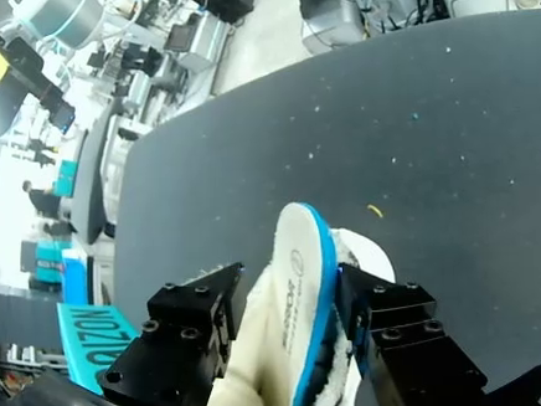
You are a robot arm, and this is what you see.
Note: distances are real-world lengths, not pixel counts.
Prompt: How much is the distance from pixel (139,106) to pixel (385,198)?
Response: It comes to 327.2 cm.

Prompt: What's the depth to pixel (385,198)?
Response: About 17.0 cm from the camera.

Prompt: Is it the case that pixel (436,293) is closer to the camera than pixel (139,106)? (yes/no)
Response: yes

